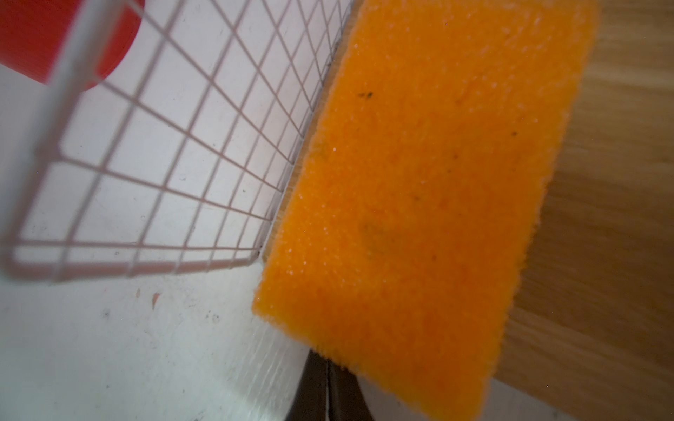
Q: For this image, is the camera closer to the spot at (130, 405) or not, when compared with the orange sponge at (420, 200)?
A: No
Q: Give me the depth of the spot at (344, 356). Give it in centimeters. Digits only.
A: 6.8
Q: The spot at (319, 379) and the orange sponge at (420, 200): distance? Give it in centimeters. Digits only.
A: 5.7
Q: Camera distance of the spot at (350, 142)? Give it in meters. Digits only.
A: 0.076
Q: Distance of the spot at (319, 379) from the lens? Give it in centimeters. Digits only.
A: 6.9
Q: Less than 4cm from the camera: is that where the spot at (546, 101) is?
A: No
